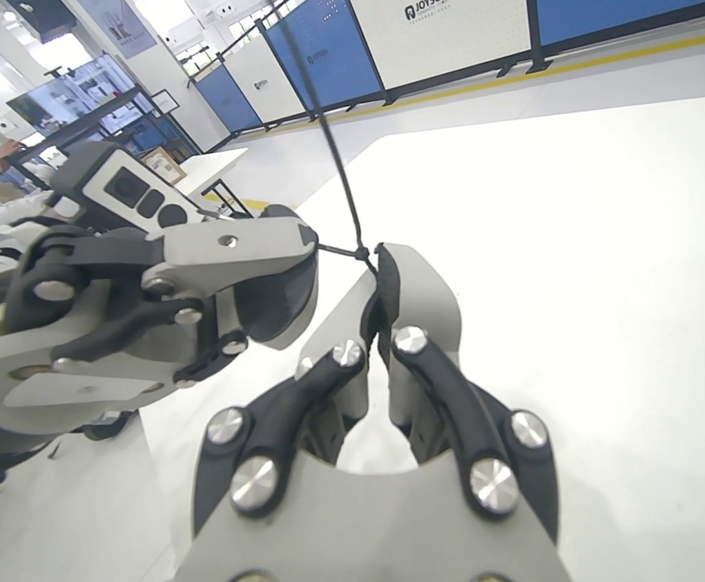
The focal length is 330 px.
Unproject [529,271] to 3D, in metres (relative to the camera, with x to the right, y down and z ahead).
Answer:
(0.151, -0.018, 0.243)

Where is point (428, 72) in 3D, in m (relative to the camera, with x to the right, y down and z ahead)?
(0.598, -1.659, 2.172)

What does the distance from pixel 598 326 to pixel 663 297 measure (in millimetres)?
44

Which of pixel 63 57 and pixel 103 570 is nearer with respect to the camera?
pixel 103 570

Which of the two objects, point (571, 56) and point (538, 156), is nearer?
point (538, 156)

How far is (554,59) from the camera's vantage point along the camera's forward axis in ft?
5.42

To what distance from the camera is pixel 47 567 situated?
1304 mm

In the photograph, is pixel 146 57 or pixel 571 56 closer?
pixel 571 56

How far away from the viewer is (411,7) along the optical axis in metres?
1.91

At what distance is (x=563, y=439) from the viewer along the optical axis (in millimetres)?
167

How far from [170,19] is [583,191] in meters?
6.10

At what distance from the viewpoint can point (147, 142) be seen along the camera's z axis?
124.78 inches

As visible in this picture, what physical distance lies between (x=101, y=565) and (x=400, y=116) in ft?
8.83

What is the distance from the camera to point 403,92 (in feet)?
7.97

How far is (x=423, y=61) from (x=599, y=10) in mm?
1085

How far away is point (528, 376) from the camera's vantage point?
0.645ft

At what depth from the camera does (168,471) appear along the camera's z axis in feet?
0.98
